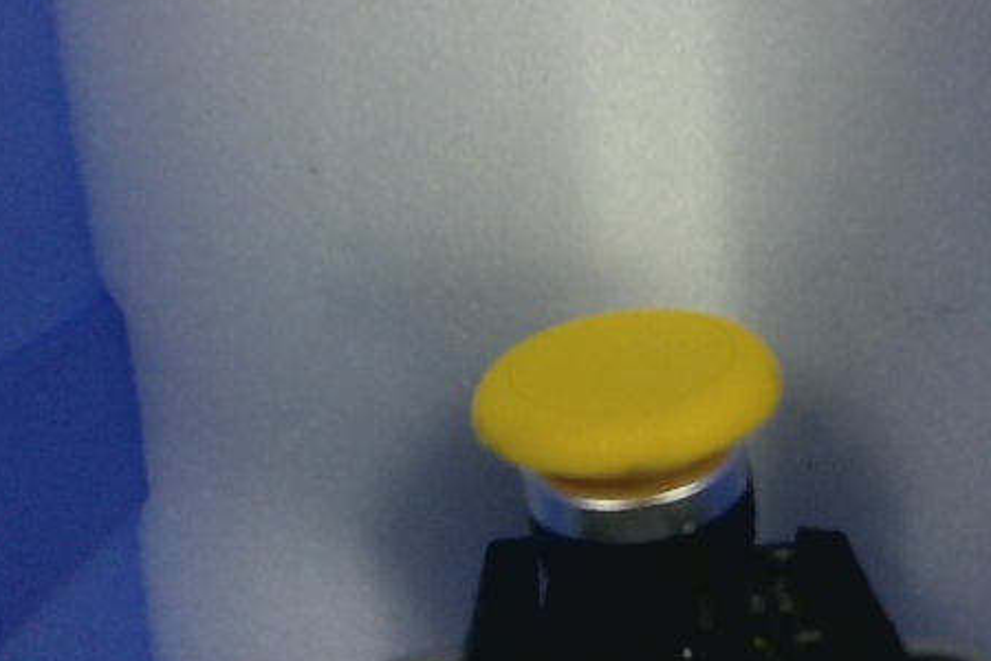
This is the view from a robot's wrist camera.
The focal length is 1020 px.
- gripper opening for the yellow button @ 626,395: 0.04 metres
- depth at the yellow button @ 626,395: 0.14 metres
